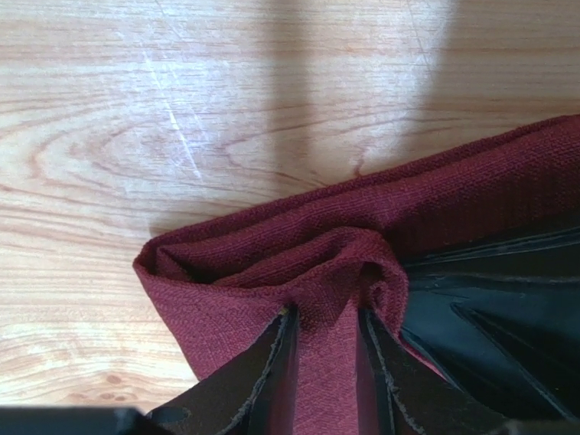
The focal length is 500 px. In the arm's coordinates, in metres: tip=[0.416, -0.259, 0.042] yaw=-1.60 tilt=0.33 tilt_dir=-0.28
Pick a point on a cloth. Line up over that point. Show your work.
Cloth: at (308, 250)
Going straight down, the gripper lands at: (328, 318)
Offset right in the image ≈ -0.005 m
Offset up in the image ≈ 0.019 m
Image right, in the arm's axes = (cos(yaw), sin(yaw)) = (cos(-1.60), sin(-1.60)) = (-0.029, -1.000)
Image up, in the arm's axes = (-sin(yaw), cos(yaw)) = (1.000, -0.029)
Move = offset right · image right + offset up · image up = -0.005 · (-0.029, -1.000) + 0.019 · (1.000, -0.029) = (0.019, 0.004) m
Target = tip + move = (0.416, -0.259) + (0.019, 0.004) = (0.435, -0.255) m
Length of the move = √(0.019² + 0.004²) = 0.019 m
Lined up to begin with (within 0.02 m)? 0.019 < 0.02, so yes
